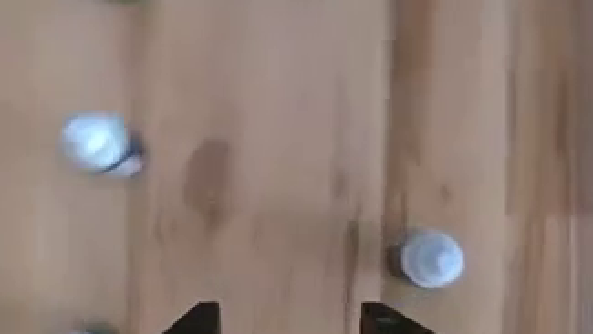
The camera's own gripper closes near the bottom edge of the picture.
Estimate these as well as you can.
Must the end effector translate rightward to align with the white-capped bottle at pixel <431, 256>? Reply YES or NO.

YES

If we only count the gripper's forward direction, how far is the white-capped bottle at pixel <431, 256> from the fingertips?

roughly 66 mm

